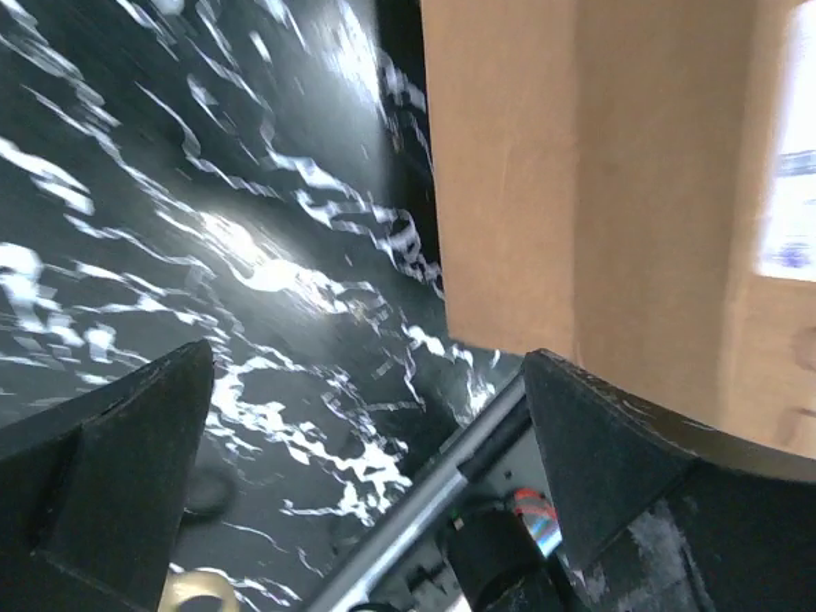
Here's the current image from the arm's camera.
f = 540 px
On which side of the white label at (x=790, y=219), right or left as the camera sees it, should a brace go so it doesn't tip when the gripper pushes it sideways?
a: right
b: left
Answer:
a
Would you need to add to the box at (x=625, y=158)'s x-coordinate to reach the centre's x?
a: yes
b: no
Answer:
b
